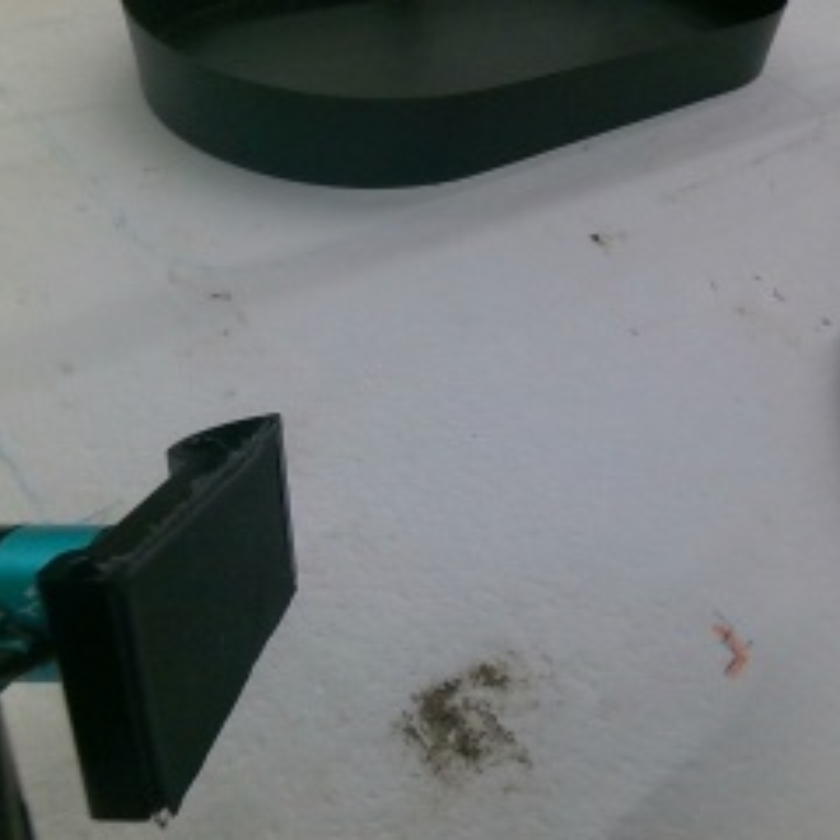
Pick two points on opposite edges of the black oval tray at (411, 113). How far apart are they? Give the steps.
Real size ≈ 22.4 cm
Edge pixels: (145, 92), (719, 92)
Size in the image = 719 - 145 = 574 px
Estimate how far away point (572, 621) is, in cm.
15.3
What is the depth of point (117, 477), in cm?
16.0
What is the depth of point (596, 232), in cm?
24.6
